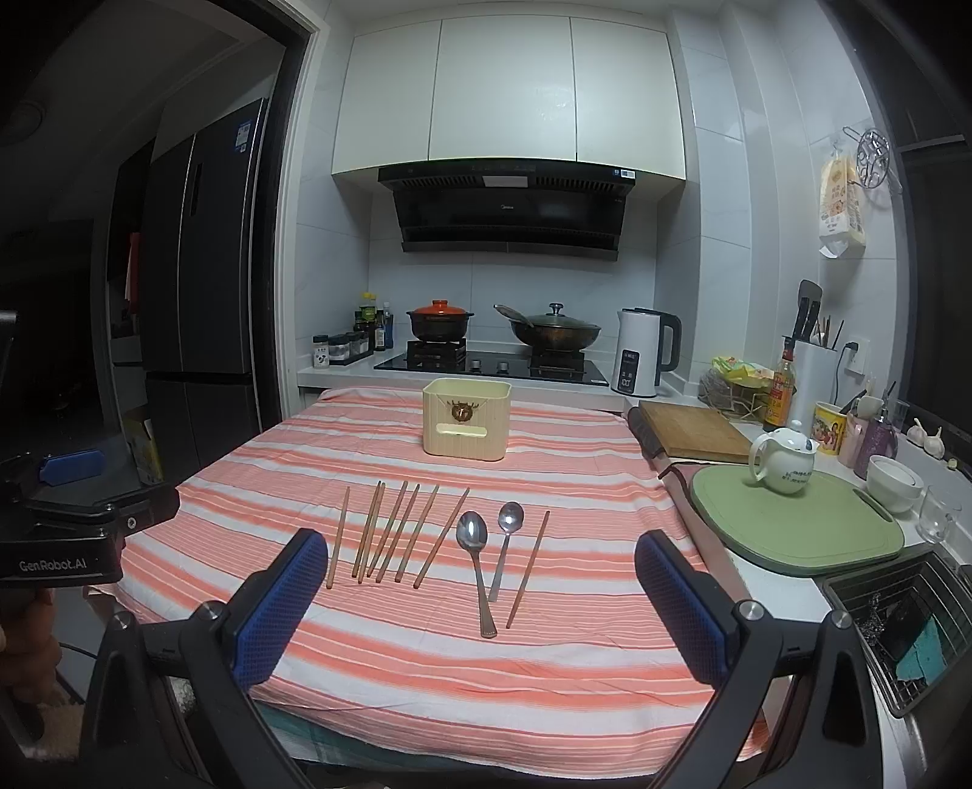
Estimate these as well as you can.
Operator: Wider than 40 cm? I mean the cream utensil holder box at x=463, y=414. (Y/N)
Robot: N
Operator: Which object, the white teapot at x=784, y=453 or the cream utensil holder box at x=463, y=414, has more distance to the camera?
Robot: The cream utensil holder box
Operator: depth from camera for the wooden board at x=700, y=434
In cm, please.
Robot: 65.4 cm
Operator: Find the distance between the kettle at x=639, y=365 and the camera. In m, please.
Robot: 0.950 m
